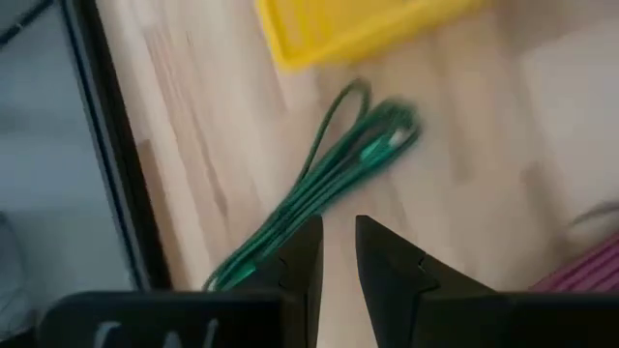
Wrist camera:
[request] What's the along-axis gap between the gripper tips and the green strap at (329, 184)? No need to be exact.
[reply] Close to 0.07 metres.
